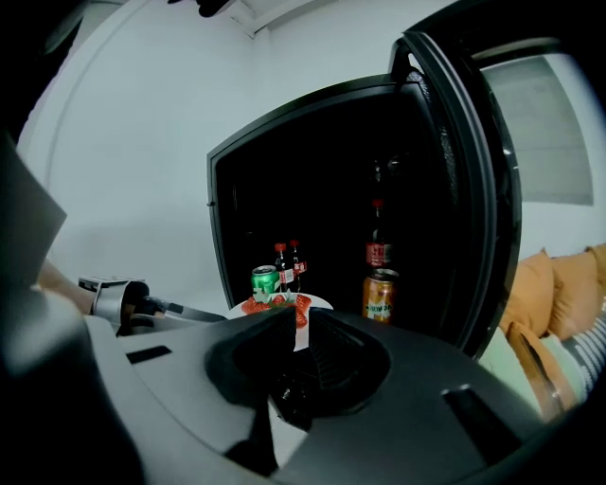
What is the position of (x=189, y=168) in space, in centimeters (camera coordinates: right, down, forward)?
(-42.9, -27.3, 41.7)

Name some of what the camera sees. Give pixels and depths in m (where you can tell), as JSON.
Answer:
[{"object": "taller bottle", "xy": [379, 245]}, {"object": "plate", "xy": [313, 304]}, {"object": "orange can", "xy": [379, 296], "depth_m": 0.169}]

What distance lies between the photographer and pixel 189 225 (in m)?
0.432

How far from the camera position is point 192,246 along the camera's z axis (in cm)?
44.0

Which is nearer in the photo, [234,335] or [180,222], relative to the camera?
[234,335]

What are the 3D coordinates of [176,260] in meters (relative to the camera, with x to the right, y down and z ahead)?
(-0.437, 0.069, 0.392)

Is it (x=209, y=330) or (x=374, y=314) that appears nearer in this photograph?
(x=209, y=330)

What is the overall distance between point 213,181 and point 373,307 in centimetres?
34.0

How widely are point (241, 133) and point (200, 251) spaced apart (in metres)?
0.450

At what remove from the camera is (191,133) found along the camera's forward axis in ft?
1.303

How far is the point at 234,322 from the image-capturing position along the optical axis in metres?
0.067

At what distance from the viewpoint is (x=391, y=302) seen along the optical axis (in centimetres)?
16.7

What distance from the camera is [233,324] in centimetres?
6.4

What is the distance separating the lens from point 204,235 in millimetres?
475

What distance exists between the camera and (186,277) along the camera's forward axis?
417 mm

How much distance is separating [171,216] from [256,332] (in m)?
0.546

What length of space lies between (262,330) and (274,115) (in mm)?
249

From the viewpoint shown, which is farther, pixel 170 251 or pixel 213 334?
pixel 170 251
